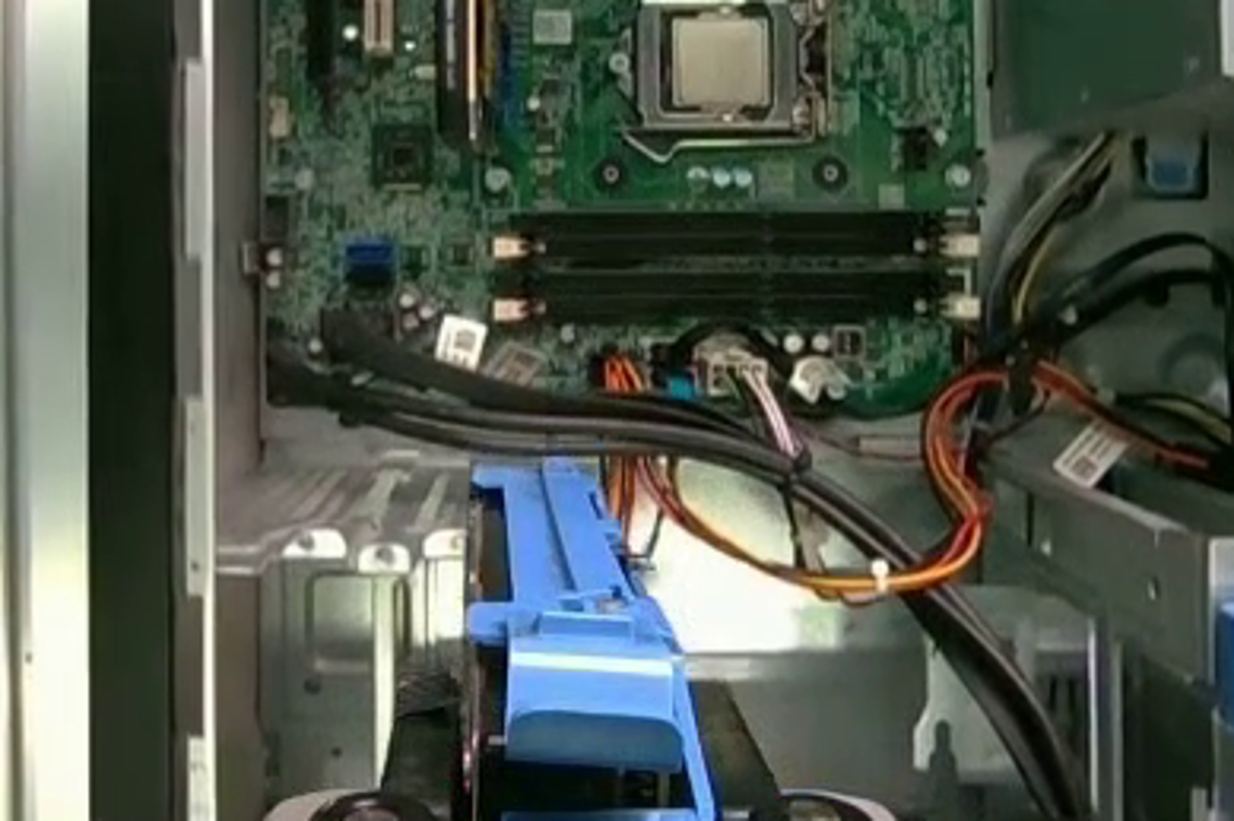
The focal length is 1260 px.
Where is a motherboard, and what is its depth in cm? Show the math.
Pixel: (626, 74)
Edges: (267, 36), (979, 78)
Span in the image = sqrt((979 - 267)^2 + (78 - 36)^2) = 713 px
Real span: about 24.4 cm
Depth = focal length * real span / span in the image = 1260 * 24.4 / 713 = 43.1 cm
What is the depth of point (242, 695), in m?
0.400
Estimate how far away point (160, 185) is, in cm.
27.7
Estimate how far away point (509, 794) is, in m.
0.122
